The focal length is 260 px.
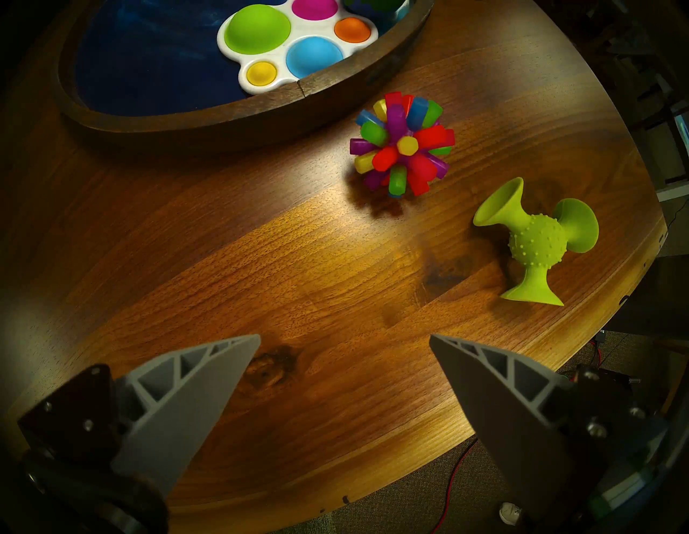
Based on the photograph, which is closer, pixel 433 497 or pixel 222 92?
pixel 222 92

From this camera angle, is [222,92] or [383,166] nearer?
[383,166]

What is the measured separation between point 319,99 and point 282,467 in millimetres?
293

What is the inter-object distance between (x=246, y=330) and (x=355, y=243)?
11.3cm

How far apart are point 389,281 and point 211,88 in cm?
22.2

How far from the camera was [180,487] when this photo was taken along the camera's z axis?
192 millimetres

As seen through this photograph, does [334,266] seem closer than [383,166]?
No

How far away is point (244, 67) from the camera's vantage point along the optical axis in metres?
0.19

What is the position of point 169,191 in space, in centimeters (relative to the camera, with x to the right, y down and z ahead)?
(-14.6, -6.5, 20.4)

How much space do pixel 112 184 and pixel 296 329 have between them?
21.0cm

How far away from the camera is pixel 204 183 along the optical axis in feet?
0.68

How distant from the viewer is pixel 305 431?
0.674 feet

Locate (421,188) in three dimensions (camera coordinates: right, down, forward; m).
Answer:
(0.055, -0.056, 0.181)

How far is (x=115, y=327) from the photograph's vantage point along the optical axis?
7.66 inches

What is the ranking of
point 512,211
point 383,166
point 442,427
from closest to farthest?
1. point 383,166
2. point 512,211
3. point 442,427

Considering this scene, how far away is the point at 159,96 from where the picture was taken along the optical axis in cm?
19.1

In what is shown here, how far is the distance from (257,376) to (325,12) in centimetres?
32.8

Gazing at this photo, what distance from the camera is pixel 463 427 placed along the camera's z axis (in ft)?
0.71

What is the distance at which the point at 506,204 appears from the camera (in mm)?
185

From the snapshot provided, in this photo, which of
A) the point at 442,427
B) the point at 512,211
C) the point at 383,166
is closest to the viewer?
the point at 383,166

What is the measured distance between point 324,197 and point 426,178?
0.278 feet

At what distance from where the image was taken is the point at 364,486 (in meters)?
0.21

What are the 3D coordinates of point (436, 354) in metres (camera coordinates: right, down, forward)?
(0.040, 0.037, 0.109)
